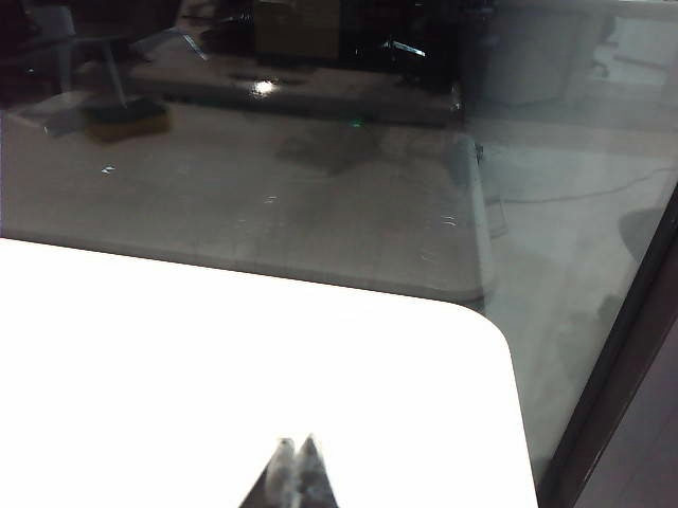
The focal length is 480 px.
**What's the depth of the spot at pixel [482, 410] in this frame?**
32.0 cm or so.

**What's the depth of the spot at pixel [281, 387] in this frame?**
32.7 cm or so.

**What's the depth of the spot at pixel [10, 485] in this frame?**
26.1 cm or so.

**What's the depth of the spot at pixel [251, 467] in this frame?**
27.9 cm or so.

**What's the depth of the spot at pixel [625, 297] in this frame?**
43.5 cm or so.

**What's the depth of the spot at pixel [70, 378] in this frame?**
32.4 cm or so.

